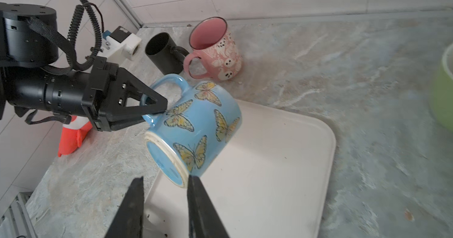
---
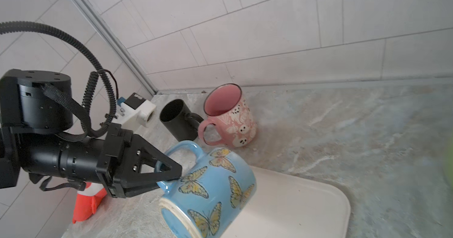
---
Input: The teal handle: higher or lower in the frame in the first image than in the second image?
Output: Higher.
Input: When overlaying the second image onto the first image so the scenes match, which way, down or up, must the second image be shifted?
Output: Up.
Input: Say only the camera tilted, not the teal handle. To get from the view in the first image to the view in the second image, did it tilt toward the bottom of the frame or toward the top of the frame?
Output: Toward the top of the frame.
